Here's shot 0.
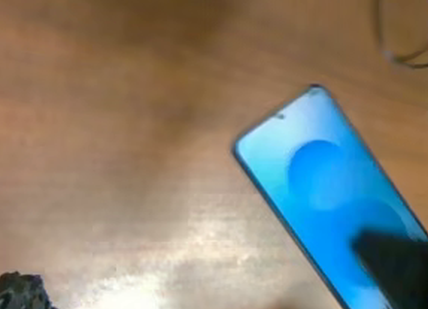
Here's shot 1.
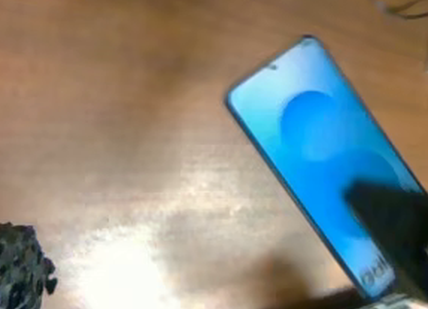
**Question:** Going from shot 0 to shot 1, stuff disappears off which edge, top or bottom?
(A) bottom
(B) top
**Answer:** (B)

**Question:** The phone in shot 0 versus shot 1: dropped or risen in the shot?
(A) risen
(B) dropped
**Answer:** (B)

